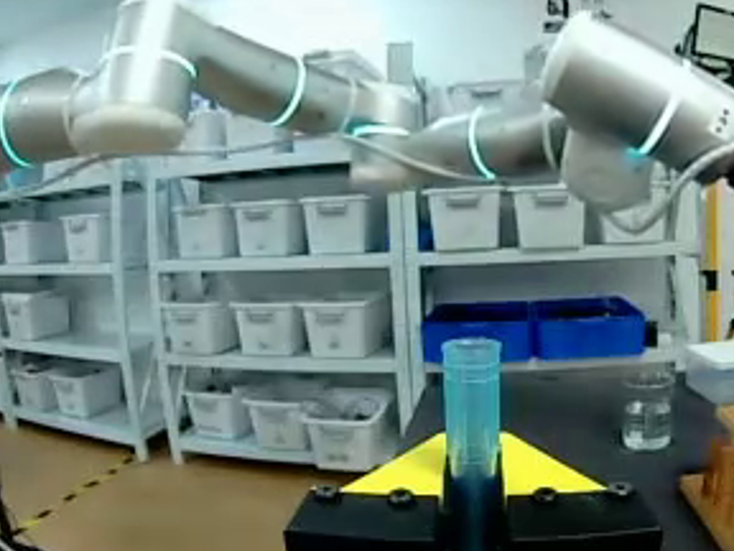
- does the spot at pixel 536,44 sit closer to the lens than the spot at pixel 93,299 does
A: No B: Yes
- B
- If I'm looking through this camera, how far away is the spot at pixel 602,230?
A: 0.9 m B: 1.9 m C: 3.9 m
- B
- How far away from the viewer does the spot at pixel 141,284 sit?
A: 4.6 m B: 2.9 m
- B
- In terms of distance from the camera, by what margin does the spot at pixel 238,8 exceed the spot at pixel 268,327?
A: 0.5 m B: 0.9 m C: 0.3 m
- A
